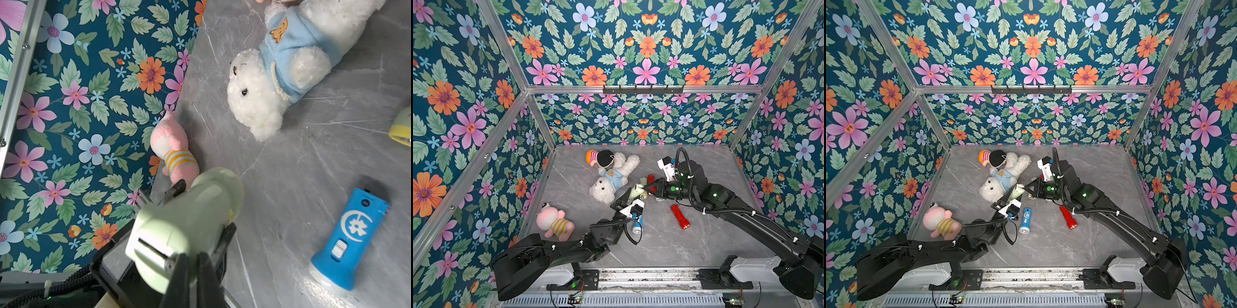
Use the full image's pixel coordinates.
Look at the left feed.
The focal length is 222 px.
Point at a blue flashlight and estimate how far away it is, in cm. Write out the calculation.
Location: (341, 264)
Edges: (326, 284), (372, 194)
Size in pixels = sqrt((372 - 326)**2 + (284 - 194)**2) = 101 px
Physical size ~ 11.0 cm
Distance = focal length * physical size / size in pixels = 222 * 11.0 / 101 = 24.2 cm
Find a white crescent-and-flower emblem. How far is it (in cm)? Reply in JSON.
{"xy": [356, 224], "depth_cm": 25.5}
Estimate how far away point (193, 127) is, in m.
0.579
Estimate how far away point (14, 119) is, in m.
0.476
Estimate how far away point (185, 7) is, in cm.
68.2
